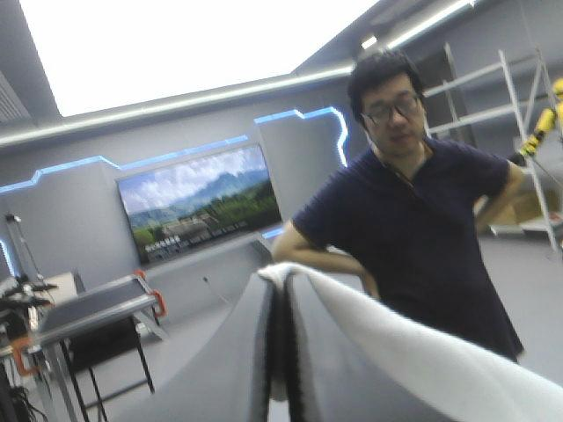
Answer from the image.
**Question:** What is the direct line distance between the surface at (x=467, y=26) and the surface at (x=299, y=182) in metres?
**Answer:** Approximately 2.16m.

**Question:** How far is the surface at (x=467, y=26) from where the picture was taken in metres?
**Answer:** It's roughly 4.13m from the lens.

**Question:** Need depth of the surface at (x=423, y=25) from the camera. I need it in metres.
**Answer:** 4.18m from the camera.

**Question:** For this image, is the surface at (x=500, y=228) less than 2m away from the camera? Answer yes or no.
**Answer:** no

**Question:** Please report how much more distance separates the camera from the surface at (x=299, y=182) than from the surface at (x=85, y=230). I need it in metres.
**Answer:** Depth difference is 0.65m.

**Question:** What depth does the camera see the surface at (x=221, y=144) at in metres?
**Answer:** 4.15m, roughly.

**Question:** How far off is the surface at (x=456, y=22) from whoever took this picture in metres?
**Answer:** Depth: 4.19m.

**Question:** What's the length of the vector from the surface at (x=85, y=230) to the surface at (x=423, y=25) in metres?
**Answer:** ~3.62m

